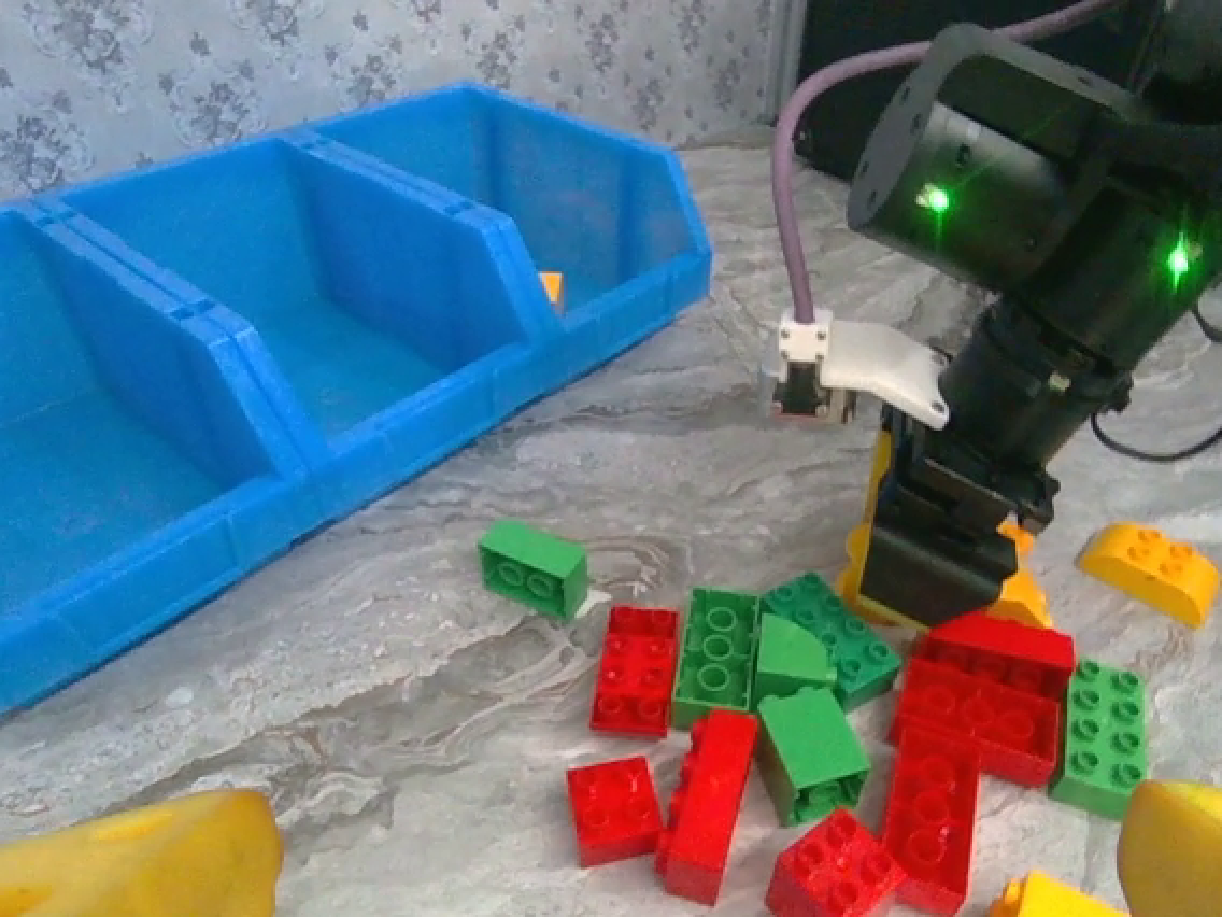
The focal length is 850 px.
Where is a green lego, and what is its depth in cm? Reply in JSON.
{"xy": [534, 569], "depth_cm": 39.4}
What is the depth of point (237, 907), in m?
0.087
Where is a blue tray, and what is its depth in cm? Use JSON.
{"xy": [244, 339], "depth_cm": 36.7}
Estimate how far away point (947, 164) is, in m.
0.261
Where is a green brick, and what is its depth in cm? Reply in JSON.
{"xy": [812, 758], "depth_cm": 31.8}
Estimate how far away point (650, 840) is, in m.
0.311
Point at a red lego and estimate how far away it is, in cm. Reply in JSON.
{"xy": [831, 894], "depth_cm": 27.2}
